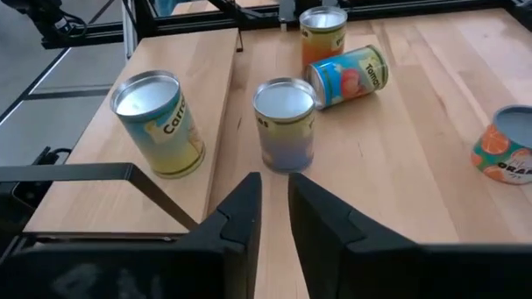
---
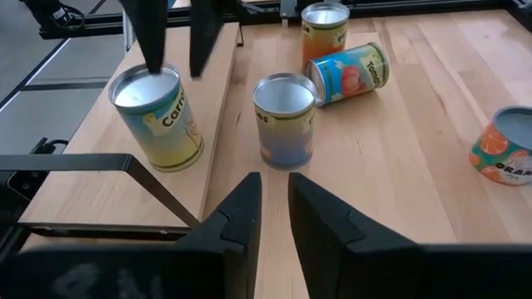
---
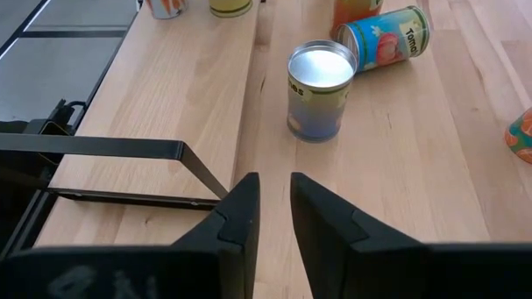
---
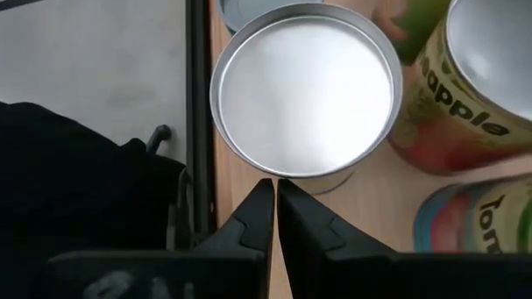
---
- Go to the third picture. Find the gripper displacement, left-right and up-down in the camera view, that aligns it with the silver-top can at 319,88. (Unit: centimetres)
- That's 5.4 cm to the right and 0.7 cm up.
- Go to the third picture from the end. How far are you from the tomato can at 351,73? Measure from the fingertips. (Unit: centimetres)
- approx 31.8 cm
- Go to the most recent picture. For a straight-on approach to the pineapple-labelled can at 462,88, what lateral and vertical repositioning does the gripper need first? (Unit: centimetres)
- 6.0 cm to the right and 3.9 cm up in the end effector's frame.
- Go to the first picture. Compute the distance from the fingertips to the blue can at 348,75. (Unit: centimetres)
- The blue can at 348,75 is 31.6 cm away.
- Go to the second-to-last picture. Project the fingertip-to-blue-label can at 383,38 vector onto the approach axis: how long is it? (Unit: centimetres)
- That'd be 27.6 cm.
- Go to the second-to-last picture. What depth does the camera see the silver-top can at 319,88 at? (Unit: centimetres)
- That's 27.0 cm.
